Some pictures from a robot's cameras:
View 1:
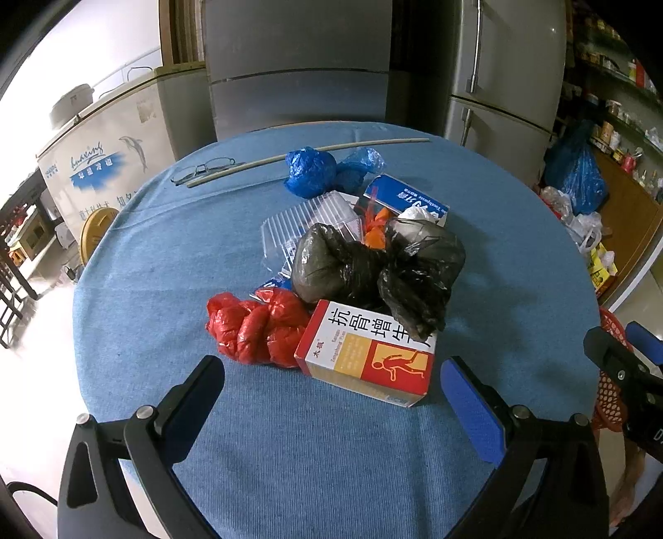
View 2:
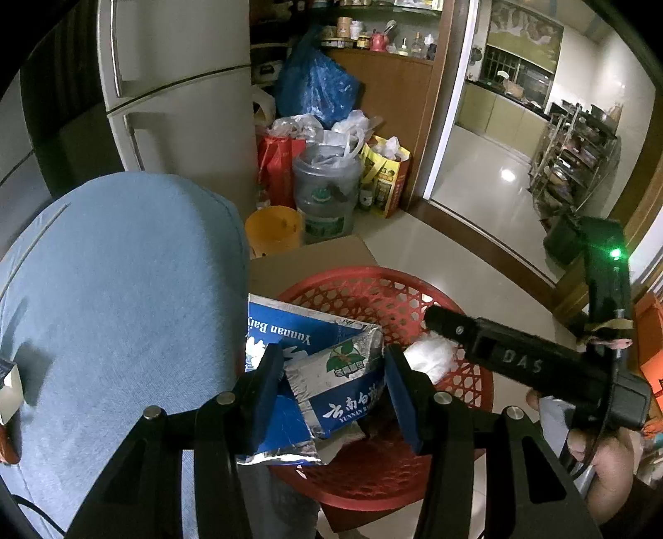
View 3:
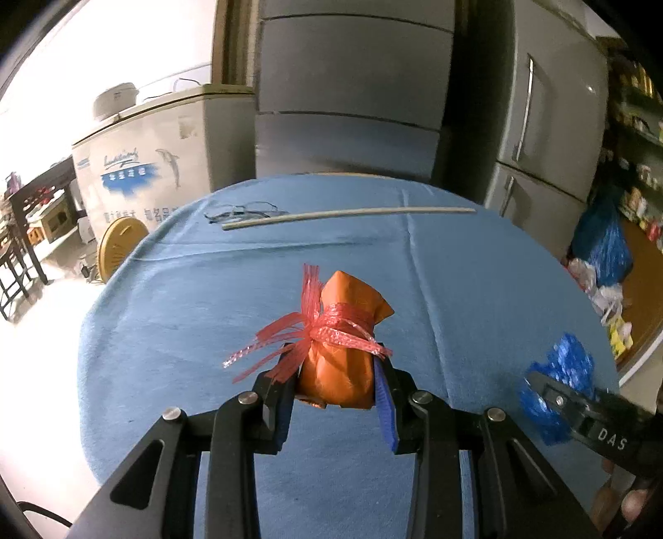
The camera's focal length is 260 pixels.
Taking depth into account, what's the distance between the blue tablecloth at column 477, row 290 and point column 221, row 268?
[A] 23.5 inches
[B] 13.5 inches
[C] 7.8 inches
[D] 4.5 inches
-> [B] 13.5 inches
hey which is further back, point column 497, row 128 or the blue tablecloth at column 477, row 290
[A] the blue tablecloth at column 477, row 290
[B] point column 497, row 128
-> [B] point column 497, row 128
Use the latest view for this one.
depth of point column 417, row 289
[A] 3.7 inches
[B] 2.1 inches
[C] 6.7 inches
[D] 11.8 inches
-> [D] 11.8 inches
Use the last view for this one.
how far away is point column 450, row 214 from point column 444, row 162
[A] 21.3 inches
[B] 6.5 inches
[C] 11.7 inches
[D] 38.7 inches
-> [D] 38.7 inches
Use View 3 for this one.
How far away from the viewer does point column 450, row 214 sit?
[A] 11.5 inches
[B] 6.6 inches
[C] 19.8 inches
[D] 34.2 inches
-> [C] 19.8 inches
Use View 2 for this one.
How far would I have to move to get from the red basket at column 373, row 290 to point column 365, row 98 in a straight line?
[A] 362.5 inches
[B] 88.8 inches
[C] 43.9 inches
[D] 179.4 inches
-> [C] 43.9 inches
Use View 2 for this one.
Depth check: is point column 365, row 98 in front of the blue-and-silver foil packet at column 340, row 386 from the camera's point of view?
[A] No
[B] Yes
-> [A] No
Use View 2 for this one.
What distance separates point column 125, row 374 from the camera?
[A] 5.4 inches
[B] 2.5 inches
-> [A] 5.4 inches
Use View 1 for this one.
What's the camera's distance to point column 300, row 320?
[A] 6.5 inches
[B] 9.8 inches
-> [A] 6.5 inches
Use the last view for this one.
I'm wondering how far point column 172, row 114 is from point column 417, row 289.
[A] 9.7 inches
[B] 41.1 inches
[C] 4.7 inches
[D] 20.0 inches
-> [B] 41.1 inches
